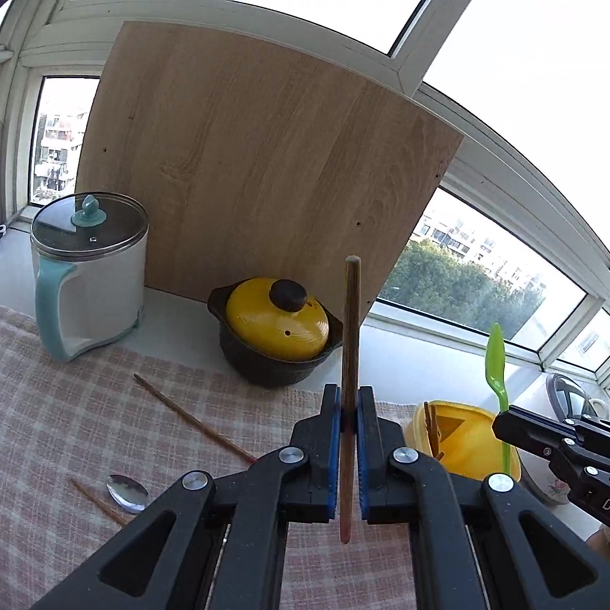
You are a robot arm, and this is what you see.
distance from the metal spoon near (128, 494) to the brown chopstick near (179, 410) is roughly 4.9 in
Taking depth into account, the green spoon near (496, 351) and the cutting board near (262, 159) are 14.6 in apart.
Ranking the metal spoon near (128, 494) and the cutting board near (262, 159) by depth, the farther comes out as the cutting board.
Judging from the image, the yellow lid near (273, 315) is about 5.6 in long.
